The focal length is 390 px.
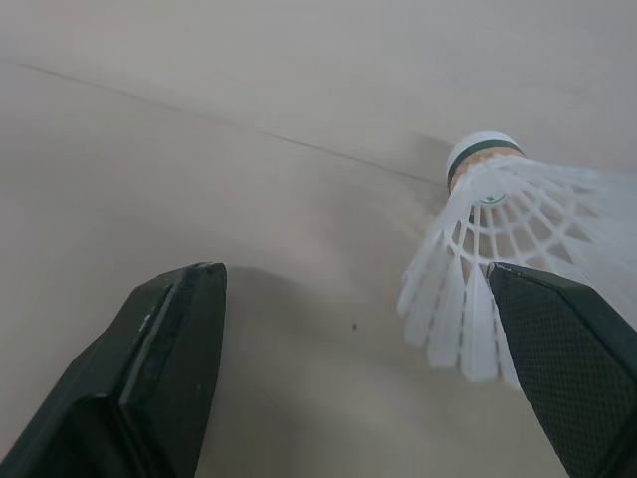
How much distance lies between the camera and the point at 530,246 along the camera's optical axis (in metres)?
0.122

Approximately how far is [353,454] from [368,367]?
0.020 m

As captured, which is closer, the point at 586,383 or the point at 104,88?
the point at 586,383

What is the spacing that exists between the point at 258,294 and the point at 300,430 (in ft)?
0.113

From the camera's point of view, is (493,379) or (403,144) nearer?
(493,379)

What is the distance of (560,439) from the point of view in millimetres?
70

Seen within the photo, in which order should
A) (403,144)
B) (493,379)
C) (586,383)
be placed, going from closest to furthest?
(586,383) < (493,379) < (403,144)

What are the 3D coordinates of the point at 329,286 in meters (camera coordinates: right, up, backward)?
(0.002, -0.013, -0.106)

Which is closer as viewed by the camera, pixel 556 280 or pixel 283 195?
pixel 556 280

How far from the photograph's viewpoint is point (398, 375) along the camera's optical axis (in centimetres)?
9.4

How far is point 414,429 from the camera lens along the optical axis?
8.6cm

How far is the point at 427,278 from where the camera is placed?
11.1 centimetres

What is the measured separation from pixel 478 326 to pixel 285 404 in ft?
0.181

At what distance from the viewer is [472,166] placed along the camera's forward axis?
0.376 feet

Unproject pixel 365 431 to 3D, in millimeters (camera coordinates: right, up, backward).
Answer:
(10, -42, -85)

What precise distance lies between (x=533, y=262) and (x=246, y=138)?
101mm

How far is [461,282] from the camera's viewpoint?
10.3 centimetres

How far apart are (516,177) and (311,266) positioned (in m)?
0.069

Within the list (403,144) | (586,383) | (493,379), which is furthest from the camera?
(403,144)

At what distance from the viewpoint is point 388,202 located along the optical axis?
127 millimetres

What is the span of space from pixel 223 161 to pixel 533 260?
10.2 cm

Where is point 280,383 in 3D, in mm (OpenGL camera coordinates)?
(-9, -33, -88)

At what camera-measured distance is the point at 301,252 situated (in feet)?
0.361
